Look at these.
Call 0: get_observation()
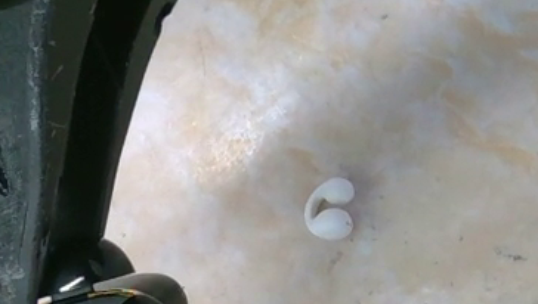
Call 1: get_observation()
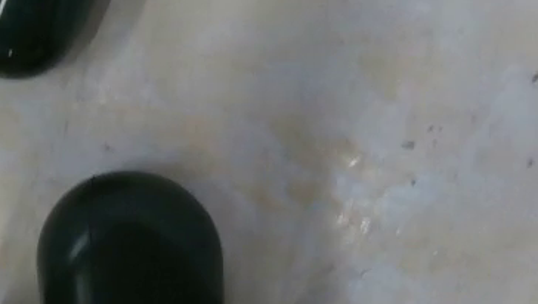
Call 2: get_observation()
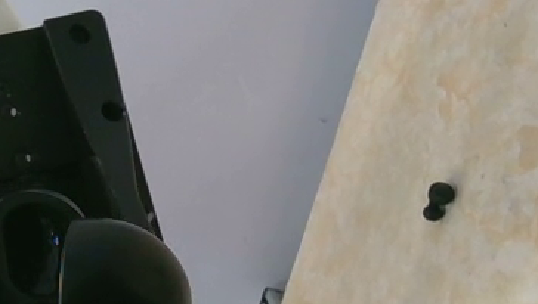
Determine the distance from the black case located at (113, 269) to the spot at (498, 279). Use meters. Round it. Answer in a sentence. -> The 3D distance between the black case located at (113, 269) and the spot at (498, 279) comes to 0.30 metres.
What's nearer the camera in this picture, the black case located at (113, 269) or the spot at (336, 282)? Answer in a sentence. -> Comparing the black case located at (113, 269) with the spot at (336, 282), the nearer to the camera is the black case located at (113, 269).
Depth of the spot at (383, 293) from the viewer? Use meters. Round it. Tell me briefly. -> The spot at (383, 293) is at a depth of 0.50 metres.
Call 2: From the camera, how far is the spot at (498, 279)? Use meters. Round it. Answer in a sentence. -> The camera sees the spot at (498, 279) at a depth of 0.38 metres.
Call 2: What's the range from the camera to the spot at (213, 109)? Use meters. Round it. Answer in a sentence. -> The camera's distance to the spot at (213, 109) comes out to 0.73 metres.
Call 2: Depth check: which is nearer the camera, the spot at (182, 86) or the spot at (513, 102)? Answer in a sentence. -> Comparing the spot at (182, 86) and the spot at (513, 102), the smaller distance from the camera belongs to the spot at (513, 102).
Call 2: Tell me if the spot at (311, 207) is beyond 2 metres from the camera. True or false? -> False.
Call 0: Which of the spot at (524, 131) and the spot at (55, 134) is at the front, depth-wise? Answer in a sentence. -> Between the spot at (524, 131) and the spot at (55, 134), the one that comes first in depth is the spot at (55, 134).
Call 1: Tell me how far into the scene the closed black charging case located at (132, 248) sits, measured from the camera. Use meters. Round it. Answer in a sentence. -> The closed black charging case located at (132, 248) has a depth from the camera of 0.12 metres.
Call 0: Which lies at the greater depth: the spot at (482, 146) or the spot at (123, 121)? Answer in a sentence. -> Seen from the camera, of the spot at (482, 146) and the spot at (123, 121) the further one is the spot at (482, 146).
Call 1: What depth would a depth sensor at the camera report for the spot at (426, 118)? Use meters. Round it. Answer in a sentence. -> Seen from the camera, the spot at (426, 118) lies at a depth of 0.15 metres.
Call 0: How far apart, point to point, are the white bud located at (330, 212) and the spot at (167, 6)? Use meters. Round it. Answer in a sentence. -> The actual distance between the white bud located at (330, 212) and the spot at (167, 6) is close to 0.15 metres.
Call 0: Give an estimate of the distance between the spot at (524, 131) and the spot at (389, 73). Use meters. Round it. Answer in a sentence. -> The distance separating the spot at (524, 131) and the spot at (389, 73) is roughly 0.06 metres.
